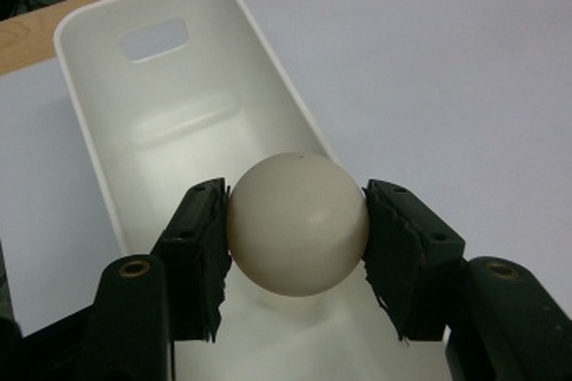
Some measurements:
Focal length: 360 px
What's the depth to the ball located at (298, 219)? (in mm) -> 87
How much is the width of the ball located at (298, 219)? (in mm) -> 37
